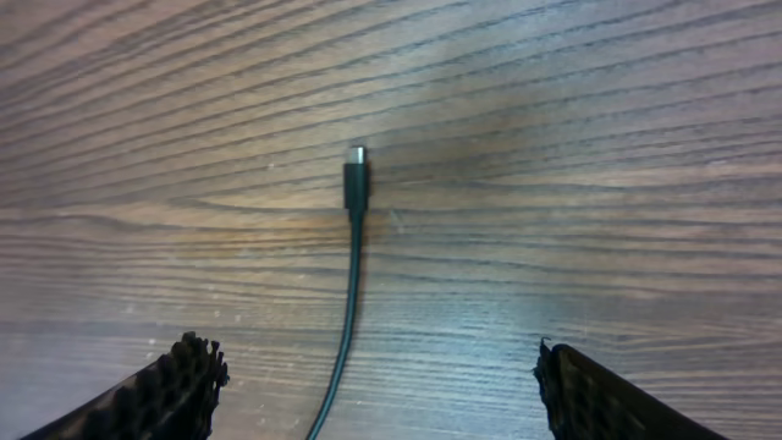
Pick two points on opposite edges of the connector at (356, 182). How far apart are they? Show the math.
Physical size ~ 3.0 cm
Endpoints: (356, 147), (356, 215)
Size in the image = 215 - 147 = 68 px
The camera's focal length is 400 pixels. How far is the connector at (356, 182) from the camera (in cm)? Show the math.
Distance = focal length * physical size / size in the image = 400 * 3.0 / 68 = 17.6 cm
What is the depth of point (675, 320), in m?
0.17
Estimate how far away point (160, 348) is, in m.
0.23
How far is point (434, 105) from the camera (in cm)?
16.3
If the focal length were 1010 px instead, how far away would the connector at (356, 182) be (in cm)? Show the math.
Distance = focal length * physical size / size in the image = 1010 * 3.0 / 68 = 44.6 cm
